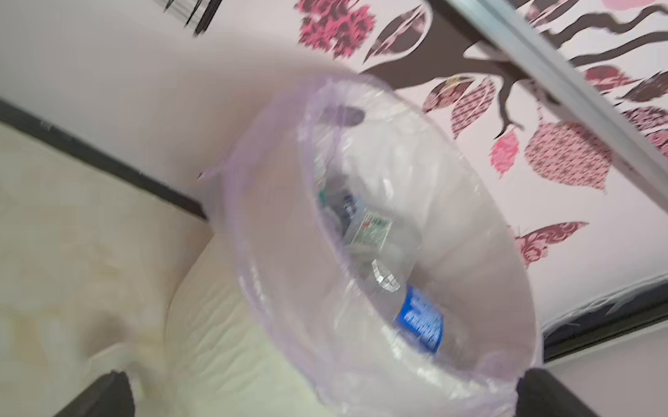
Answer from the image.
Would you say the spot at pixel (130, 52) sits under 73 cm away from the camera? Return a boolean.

True

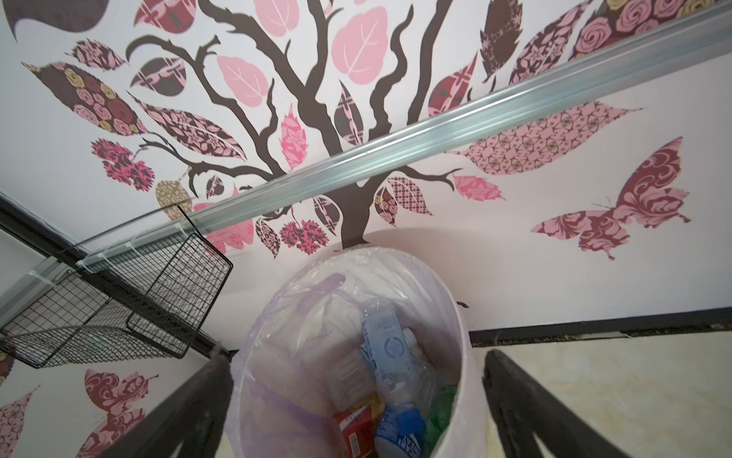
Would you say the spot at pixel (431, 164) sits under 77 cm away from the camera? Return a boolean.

True

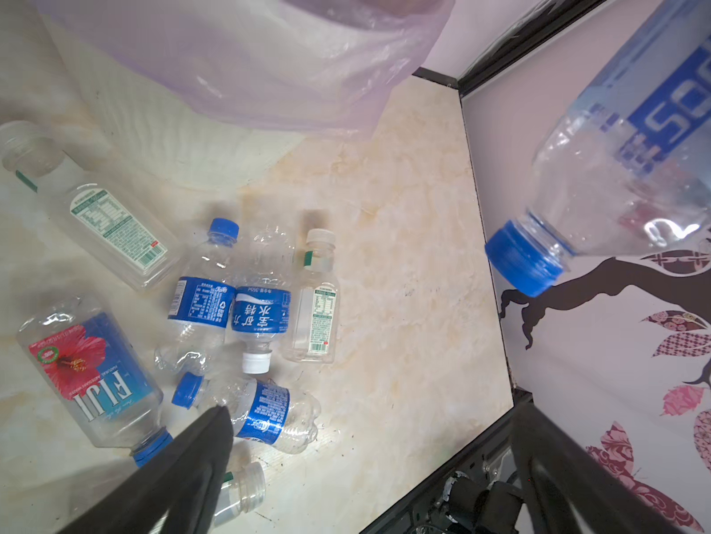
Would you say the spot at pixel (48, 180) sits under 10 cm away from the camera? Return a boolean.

False

